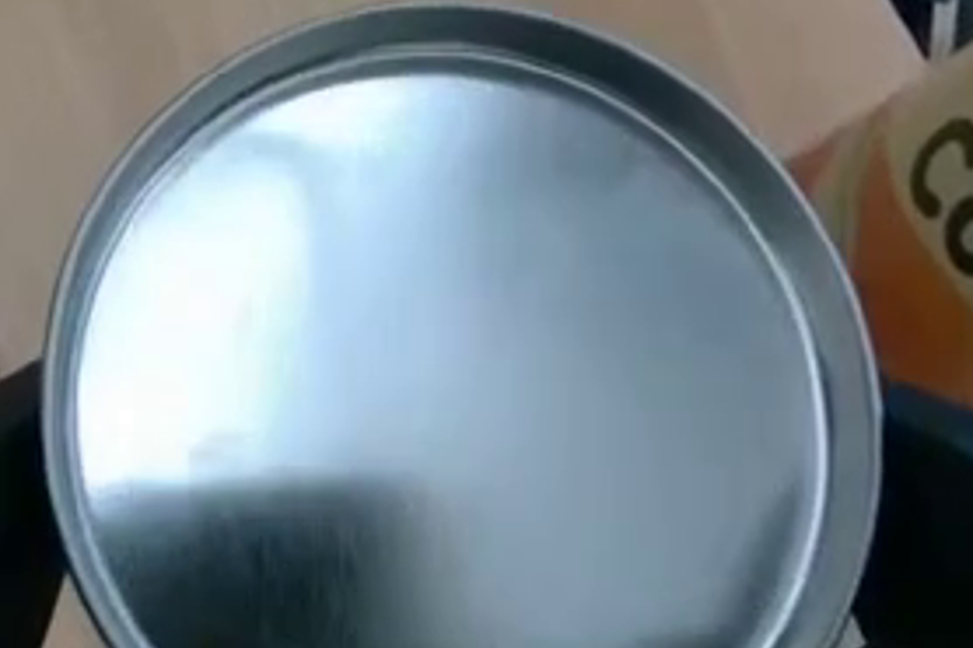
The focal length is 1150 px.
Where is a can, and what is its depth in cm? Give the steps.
Position in the image: (463, 380)
Opposite edges: (47, 416), (876, 416)
Span in pixels = 876 - 47 = 829 px
Actual span ≈ 6.7 cm
Depth = focal length · actual span / span in pixels = 1150 · 6.7 / 829 = 9.3 cm
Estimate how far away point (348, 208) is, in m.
0.10
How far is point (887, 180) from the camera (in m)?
0.15
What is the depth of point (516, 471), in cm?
9.4
